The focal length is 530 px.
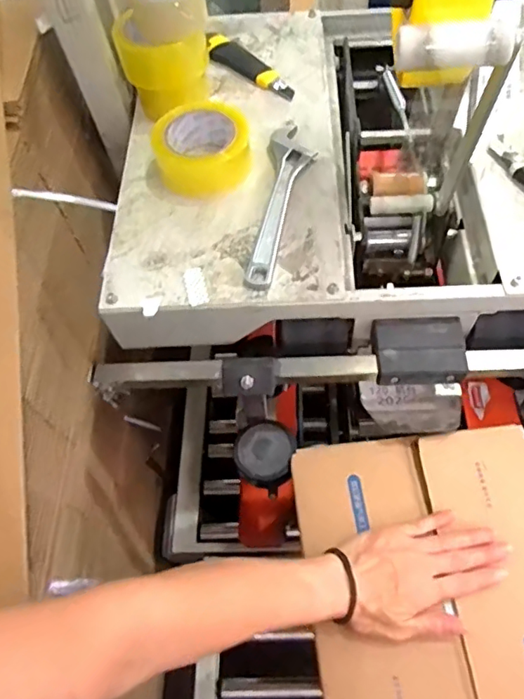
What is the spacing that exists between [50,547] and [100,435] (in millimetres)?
200

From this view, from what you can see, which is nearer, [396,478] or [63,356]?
[396,478]

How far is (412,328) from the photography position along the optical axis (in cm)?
57.4

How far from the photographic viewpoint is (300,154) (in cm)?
65.6

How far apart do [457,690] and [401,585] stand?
0.358 feet

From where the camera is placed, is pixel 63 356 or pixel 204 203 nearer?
pixel 204 203

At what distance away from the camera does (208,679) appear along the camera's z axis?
0.842 m

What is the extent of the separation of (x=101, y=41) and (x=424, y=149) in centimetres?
42.6

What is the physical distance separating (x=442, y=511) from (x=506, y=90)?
0.550 metres

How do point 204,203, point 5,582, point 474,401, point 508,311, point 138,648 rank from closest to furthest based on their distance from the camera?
point 138,648 → point 5,582 → point 508,311 → point 204,203 → point 474,401

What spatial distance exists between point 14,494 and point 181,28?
1.786 feet

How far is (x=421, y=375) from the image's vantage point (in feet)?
1.851

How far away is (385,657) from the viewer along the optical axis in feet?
1.704

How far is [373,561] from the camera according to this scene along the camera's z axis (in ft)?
1.713

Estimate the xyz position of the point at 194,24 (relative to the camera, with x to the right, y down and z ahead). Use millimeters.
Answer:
(-80, -388, 637)

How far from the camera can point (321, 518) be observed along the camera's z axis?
0.586 meters

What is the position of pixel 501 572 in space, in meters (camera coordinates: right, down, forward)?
(0.244, 0.227, 0.524)

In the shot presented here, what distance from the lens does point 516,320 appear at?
0.593 meters

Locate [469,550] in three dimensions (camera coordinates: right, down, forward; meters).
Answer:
(0.214, 0.207, 0.533)

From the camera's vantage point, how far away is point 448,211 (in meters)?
0.598

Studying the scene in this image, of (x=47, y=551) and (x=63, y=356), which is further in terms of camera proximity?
(x=63, y=356)

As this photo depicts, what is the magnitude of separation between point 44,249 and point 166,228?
6.43 inches

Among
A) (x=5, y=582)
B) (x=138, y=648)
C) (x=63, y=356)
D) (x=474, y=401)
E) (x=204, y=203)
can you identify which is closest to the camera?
(x=138, y=648)
